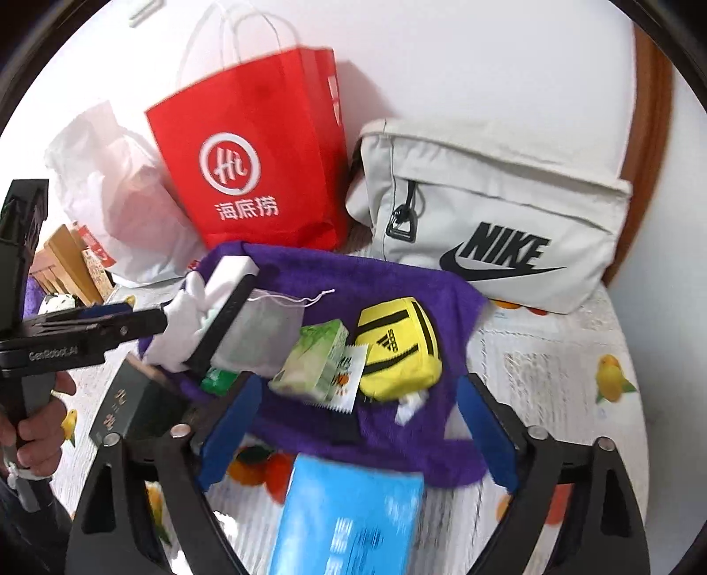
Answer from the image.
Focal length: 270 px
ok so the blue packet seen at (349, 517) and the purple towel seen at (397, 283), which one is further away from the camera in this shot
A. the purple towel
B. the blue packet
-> A. the purple towel
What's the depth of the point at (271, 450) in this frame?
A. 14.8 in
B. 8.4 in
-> B. 8.4 in
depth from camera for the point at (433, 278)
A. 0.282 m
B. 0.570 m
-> A. 0.282 m
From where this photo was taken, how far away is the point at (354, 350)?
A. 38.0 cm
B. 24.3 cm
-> B. 24.3 cm
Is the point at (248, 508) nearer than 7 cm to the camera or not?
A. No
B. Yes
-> A. No
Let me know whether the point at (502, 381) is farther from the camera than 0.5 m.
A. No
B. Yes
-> A. No
